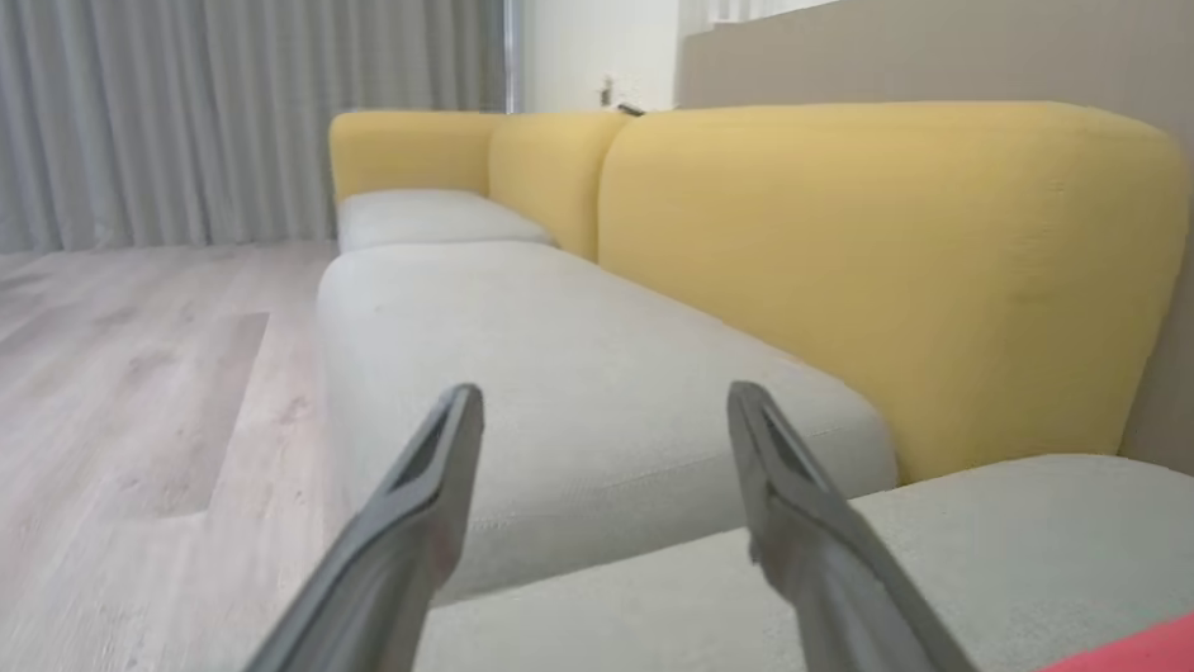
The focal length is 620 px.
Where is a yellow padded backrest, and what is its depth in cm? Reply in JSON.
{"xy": [930, 241], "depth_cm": 69.5}
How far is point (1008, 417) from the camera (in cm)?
67.4
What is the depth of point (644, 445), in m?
0.58
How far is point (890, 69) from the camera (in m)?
1.10
